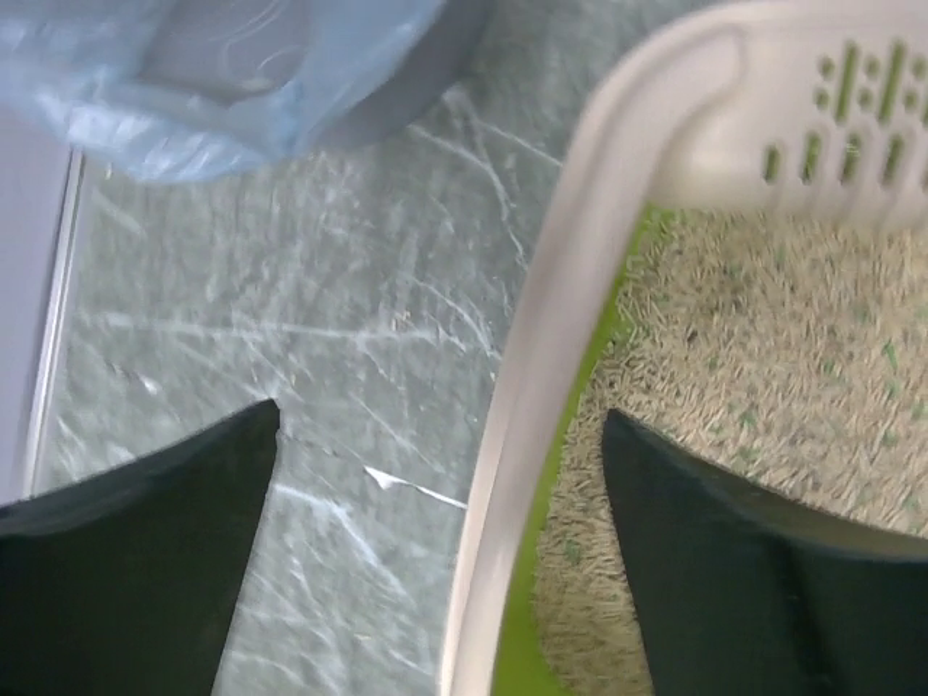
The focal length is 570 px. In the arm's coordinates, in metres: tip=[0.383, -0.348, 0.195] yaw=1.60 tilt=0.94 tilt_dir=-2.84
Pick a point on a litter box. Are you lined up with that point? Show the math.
Litter box: at (780, 108)
Where the gripper would land if it went straight down: (558, 388)
Error right in the picture ≈ 0.092 m
Error up in the picture ≈ 0.103 m
Picture right, in the arm's axes = (cos(yaw), sin(yaw)) = (cos(1.60), sin(1.60)) = (-0.029, 1.000)
Picture up, in the arm's axes = (-sin(yaw), cos(yaw)) = (-1.000, -0.029)
Move = error right · picture right + error up · picture up = 0.092 · (-0.029, 1.000) + 0.103 · (-1.000, -0.029) = (-0.106, 0.089) m
Goal = tip + move = (0.383, -0.348) + (-0.106, 0.089) = (0.277, -0.259) m
Length of the move = √((-0.106)² + 0.089²) = 0.138 m
Lined up (within 0.02 m)? 0.138 ≥ 0.02, so no
